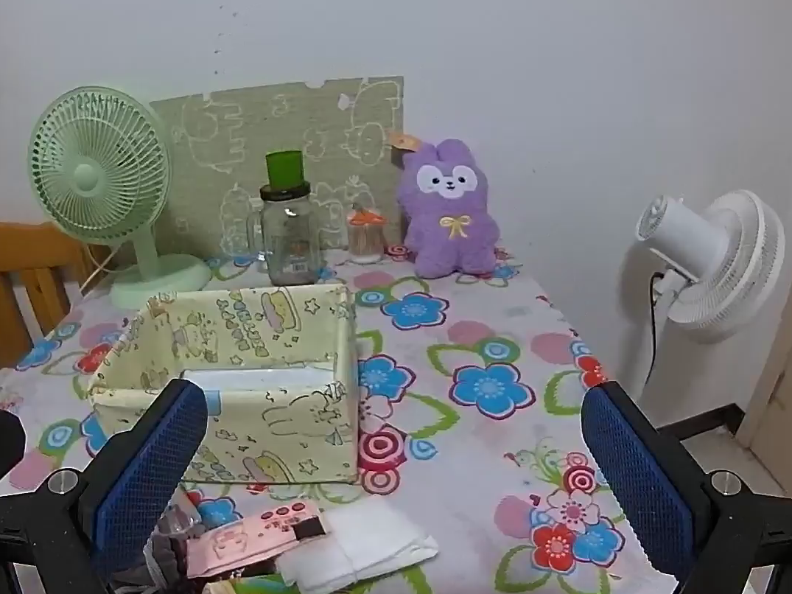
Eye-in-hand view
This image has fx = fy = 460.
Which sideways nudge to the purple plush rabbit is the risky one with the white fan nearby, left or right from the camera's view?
right

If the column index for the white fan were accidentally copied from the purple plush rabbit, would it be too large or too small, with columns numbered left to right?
too small

